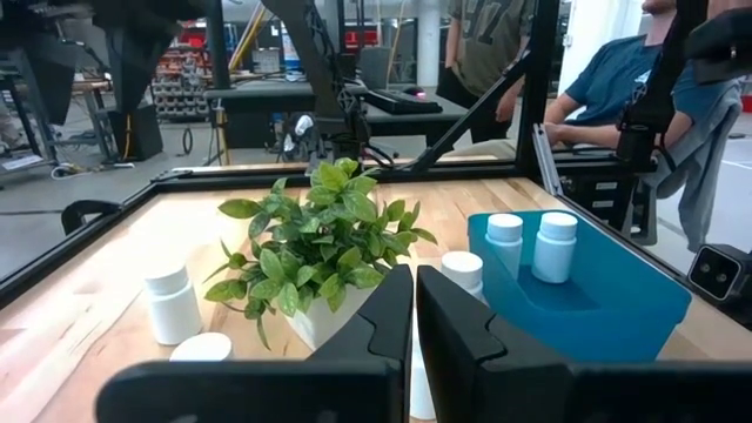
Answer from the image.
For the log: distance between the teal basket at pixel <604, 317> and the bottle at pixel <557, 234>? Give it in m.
0.15 m

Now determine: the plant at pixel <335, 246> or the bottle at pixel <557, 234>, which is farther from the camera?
the bottle

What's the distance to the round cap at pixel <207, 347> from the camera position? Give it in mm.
228 mm

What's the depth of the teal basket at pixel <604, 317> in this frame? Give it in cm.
28 cm

